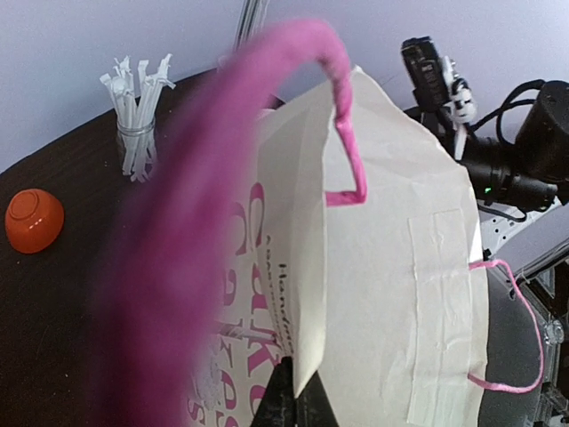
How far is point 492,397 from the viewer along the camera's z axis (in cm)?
45.0

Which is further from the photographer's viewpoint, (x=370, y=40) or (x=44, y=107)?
(x=370, y=40)

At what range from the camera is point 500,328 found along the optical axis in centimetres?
55.5

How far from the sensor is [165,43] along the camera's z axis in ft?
1.875

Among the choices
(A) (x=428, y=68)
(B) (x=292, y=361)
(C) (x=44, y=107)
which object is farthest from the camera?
(C) (x=44, y=107)

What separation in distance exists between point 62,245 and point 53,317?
4.64 inches

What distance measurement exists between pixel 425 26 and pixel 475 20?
0.357 feet

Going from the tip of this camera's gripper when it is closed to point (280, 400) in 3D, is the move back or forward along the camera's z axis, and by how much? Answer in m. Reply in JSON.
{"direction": "back", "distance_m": 0.026}

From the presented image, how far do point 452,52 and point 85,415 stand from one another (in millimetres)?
884

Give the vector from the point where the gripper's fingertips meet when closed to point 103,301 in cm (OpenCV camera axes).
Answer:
(-26.9, 5.9, 26.1)

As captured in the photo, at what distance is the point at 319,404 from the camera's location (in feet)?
0.217

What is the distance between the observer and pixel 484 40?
1.423 feet

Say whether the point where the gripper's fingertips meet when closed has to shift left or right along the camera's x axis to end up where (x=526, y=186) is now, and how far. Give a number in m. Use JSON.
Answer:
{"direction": "right", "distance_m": 0.196}

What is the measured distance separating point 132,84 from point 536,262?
3.003 feet

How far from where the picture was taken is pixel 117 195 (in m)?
0.463

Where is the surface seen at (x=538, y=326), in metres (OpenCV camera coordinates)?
(0.679, 0.287, 0.601)

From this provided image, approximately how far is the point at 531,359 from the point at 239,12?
1191 mm

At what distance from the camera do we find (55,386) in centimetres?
27.4

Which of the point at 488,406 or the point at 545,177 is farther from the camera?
the point at 488,406

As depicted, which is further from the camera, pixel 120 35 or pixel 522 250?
pixel 522 250

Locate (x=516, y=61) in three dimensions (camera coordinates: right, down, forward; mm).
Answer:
(442, -316, 416)

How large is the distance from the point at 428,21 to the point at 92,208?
73.7 cm

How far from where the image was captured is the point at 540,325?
1.982ft

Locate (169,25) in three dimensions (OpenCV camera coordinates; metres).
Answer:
(-0.281, -0.448, 0.539)

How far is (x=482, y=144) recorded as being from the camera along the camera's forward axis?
8.31 inches

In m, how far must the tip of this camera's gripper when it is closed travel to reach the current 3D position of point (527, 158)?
0.225

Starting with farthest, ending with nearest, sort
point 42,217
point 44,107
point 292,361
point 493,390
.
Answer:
1. point 493,390
2. point 44,107
3. point 42,217
4. point 292,361
